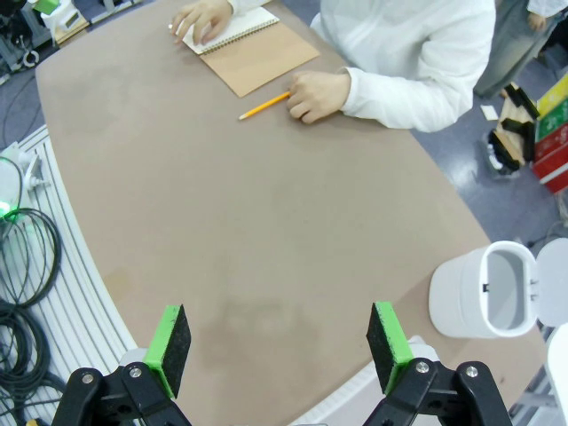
<question>Depth-wise, the spot at (311, 409) or the spot at (238, 53): which comes first?</question>
<answer>the spot at (311, 409)</answer>
<question>What's the camera depth reading for the spot at (502, 120)?</question>
<answer>1802 millimetres</answer>
<question>how far is the spot at (311, 409) from the spot at (462, 79) in real life</question>
<answer>620 millimetres</answer>
<question>What's the depth of the spot at (378, 238) in this frame?</question>
<answer>502 millimetres</answer>
